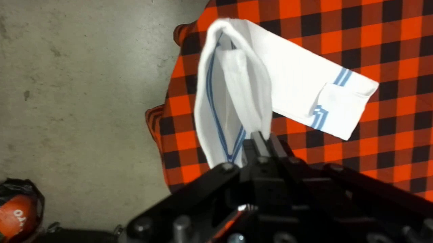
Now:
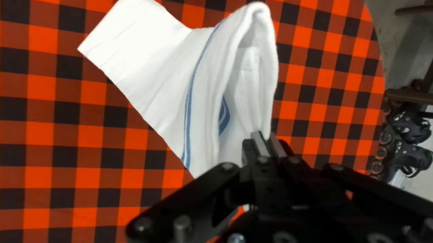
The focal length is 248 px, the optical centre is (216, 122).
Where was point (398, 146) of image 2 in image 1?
out of view
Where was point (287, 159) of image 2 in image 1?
on the gripper
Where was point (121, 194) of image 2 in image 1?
hidden
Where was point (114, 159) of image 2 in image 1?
hidden
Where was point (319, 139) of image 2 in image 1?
out of view
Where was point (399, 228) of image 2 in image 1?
on the gripper
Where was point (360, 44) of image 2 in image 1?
out of view
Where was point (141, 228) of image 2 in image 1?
on the gripper
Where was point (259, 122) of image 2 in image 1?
moved
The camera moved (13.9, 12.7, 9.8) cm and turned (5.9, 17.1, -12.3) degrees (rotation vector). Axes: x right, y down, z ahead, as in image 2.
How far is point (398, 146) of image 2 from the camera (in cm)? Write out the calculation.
Same point in image 1: out of view, so can't triangulate
Estimated depth ≈ 161.3 cm
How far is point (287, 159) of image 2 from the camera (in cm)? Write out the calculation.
Same point in image 1: it moves with the camera, so can't triangulate
Estimated depth ≈ 13.1 cm
